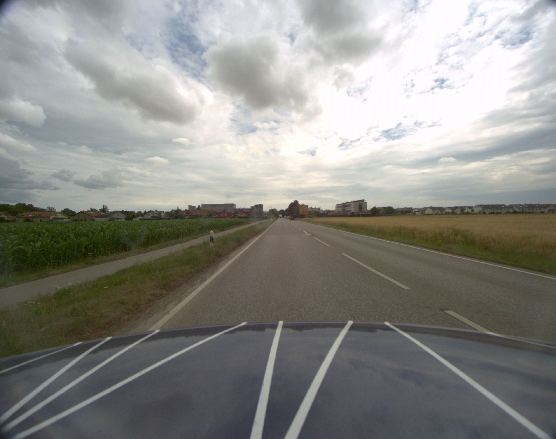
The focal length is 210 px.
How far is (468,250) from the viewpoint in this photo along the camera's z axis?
337 inches

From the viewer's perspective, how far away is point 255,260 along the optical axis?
7866 millimetres

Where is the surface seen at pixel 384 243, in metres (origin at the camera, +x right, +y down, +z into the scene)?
(6.33, 1.43, 12.12)

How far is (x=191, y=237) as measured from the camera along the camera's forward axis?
18.5 meters

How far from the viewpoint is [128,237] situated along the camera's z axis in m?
12.1

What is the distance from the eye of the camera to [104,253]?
10.6m

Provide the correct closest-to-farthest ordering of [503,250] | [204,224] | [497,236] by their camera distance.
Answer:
1. [503,250]
2. [497,236]
3. [204,224]

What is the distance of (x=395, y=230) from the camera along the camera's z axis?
14.4 m

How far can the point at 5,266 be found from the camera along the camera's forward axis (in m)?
6.91

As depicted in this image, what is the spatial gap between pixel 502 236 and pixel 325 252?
7.40 metres

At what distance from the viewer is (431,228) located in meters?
12.8

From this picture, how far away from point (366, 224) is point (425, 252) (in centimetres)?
1169

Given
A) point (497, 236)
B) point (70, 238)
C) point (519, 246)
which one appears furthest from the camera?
point (70, 238)

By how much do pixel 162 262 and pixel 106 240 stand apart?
200 inches

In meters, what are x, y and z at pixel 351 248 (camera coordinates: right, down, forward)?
(3.70, 1.46, 10.24)

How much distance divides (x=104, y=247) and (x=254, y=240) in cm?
809

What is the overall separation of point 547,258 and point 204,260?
10.8m

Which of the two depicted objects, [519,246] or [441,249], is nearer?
[519,246]

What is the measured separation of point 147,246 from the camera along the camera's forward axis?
1398 cm

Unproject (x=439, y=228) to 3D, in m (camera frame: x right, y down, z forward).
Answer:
(9.51, 0.51, 11.91)

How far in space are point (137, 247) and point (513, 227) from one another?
74.8 feet

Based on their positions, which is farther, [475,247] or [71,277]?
[475,247]

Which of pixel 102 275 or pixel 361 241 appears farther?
pixel 361 241
